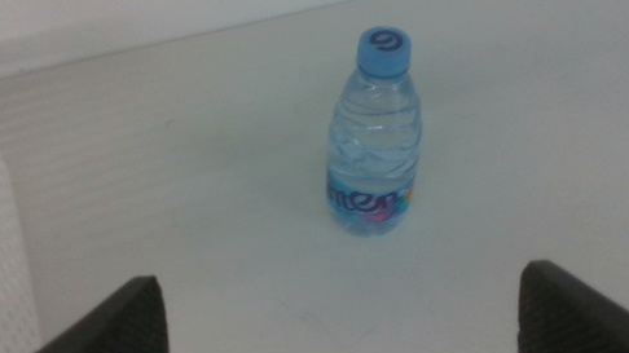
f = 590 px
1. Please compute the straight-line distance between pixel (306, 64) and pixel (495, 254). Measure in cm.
26.2 centimetres
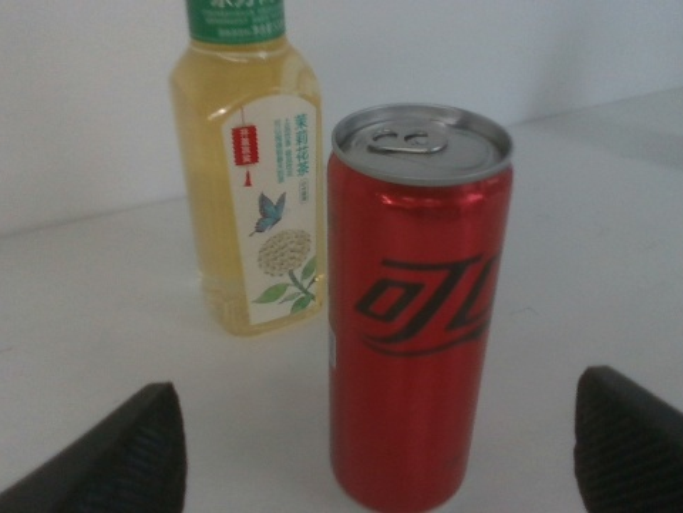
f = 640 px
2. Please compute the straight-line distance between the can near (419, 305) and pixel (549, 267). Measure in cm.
23.0 centimetres
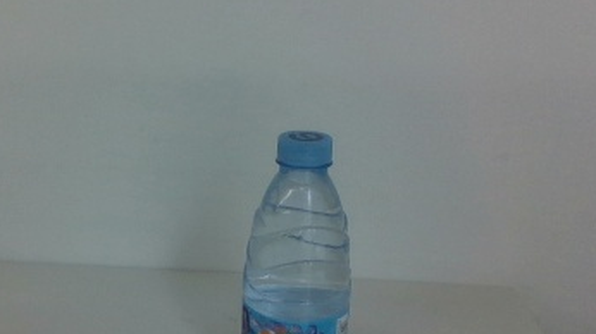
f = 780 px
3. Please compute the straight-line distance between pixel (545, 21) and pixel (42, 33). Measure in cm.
38.8 centimetres
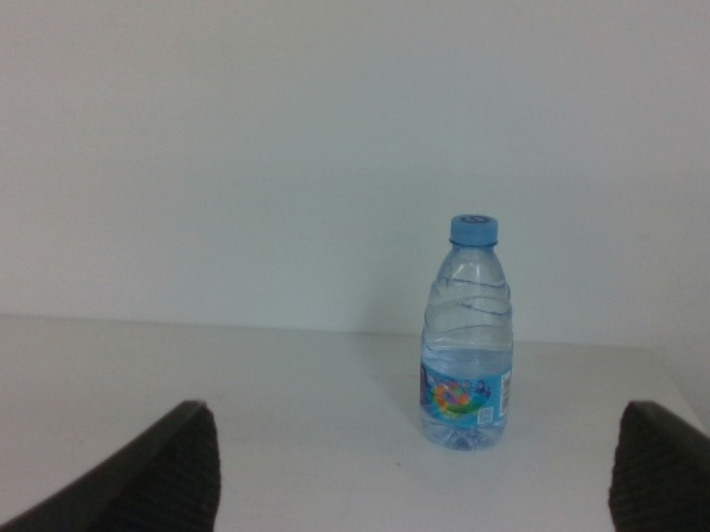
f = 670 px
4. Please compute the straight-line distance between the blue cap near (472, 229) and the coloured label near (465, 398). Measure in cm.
11.9 centimetres
